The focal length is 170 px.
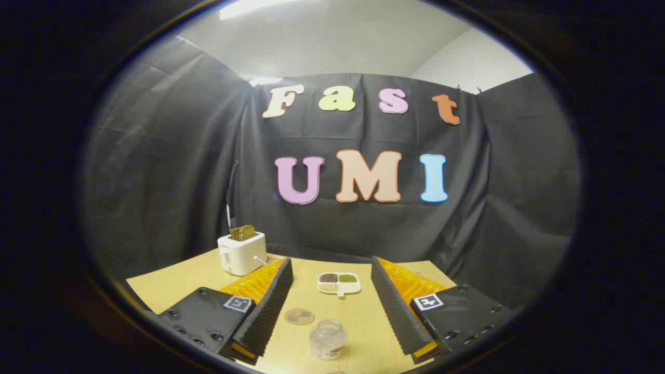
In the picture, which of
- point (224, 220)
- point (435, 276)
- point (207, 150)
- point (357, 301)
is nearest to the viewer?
point (357, 301)

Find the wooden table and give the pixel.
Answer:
(171,283)

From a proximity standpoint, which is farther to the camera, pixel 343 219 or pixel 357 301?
pixel 343 219

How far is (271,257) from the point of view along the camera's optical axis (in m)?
0.718

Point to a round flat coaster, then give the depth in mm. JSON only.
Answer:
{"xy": [299, 316], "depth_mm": 334}

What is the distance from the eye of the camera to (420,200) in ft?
2.600

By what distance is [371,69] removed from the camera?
980 millimetres

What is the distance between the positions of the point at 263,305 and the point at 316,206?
84.2 centimetres

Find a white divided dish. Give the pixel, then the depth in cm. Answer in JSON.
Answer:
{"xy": [339, 283], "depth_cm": 51.8}

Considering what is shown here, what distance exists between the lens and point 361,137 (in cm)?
89.4

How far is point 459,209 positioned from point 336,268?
0.702 metres

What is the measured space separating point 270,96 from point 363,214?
1208 millimetres

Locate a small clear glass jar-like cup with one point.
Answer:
(327, 338)

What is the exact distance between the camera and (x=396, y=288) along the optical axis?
0.085 m

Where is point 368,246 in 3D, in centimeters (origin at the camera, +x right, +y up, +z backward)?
(16.5, -32.1, -84.2)

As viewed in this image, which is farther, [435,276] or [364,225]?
[364,225]

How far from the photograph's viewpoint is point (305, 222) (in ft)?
3.016

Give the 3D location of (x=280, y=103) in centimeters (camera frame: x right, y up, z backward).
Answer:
(-41.1, 75.2, -103.2)

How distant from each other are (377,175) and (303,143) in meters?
0.488

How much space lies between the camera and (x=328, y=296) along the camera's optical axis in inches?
17.65

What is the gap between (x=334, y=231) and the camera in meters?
0.882

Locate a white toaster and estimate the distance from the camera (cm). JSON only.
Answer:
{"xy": [242, 252], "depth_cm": 51.1}
